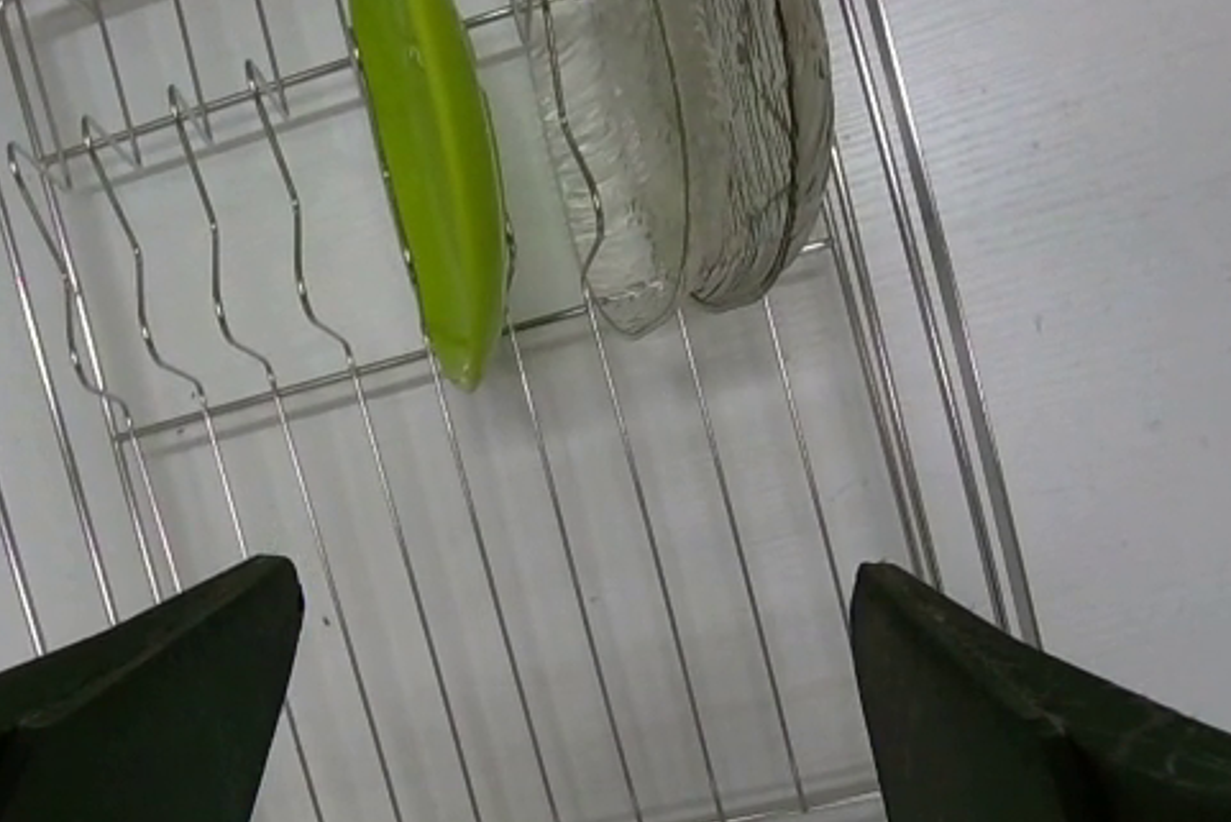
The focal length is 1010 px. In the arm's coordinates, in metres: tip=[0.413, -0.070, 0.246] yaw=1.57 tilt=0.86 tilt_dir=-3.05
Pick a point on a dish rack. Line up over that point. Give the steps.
Dish rack: pixel (932, 359)
Where the gripper would land: (659, 494)
Gap right in the image ≈ 0.099 m
Gap up in the image ≈ 0.050 m
Image right, in the arm's axes = (cos(yaw), sin(yaw)) = (cos(1.57), sin(1.57)) = (0.001, 1.000)
Image up, in the arm's axes = (-sin(yaw), cos(yaw)) = (-1.000, 0.001)
Move = gap right * image right + gap up * image up = 0.099 * (0.001, 1.000) + 0.050 * (-1.000, 0.001) = (-0.050, 0.099) m
New position = tip + move = (0.413, -0.070) + (-0.050, 0.099) = (0.363, 0.029) m
Length of the move = sqrt((-0.050)^2 + 0.099^2) = 0.111 m
Lined up to begin with (within 0.02 m)? 0.111 >= 0.02, so no
